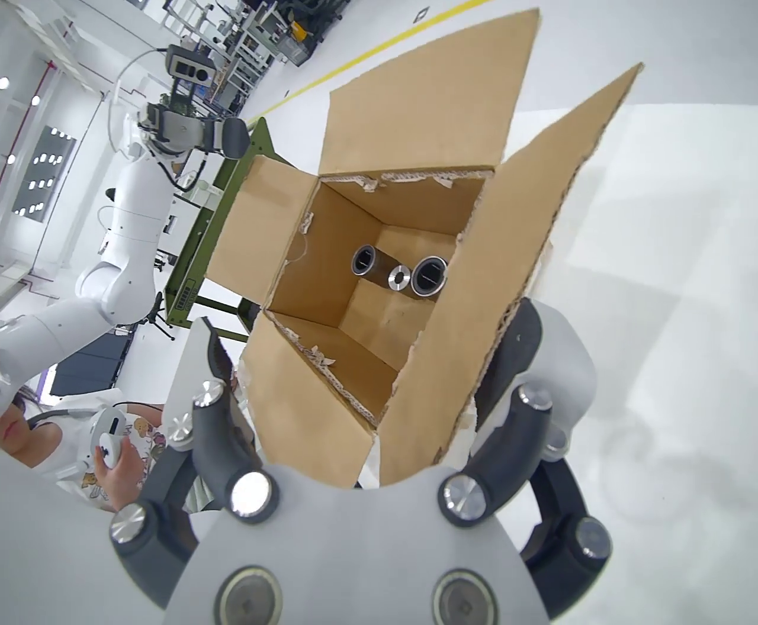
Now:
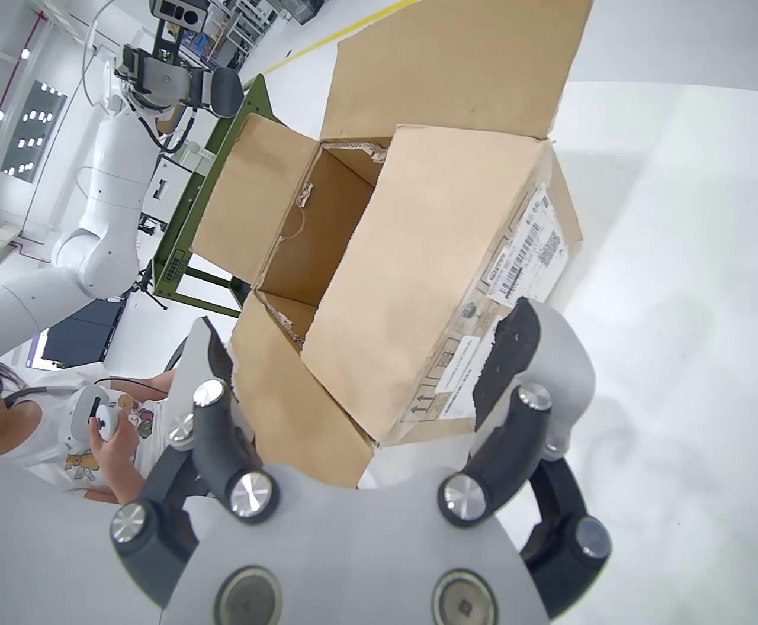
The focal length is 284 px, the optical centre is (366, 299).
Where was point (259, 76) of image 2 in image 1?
[261, 118]
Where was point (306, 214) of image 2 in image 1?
[308, 240]
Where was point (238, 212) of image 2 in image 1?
[247, 241]
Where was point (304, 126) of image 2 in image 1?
[304, 159]
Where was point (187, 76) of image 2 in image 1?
[201, 125]
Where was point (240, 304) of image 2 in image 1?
[247, 328]
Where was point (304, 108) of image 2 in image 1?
[302, 143]
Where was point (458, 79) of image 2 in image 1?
[429, 121]
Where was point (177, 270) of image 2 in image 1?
[188, 299]
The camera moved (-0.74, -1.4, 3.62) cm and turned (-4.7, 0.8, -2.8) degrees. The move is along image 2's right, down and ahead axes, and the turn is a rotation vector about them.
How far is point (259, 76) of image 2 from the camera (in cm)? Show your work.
Match in image 1: (261, 118)
Lens distortion: too large to triangulate
Depth by eye ~ 75.3 cm
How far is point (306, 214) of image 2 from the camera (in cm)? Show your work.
Match in image 1: (308, 240)
Lens distortion: small
With the camera's turn undone = (308, 240) rotated by (4.7, -0.8, 2.8) degrees = (306, 212)
Parallax in y = 212 - 214 = -2 px, too small to triangulate
Depth by eye ~ 40.8 cm
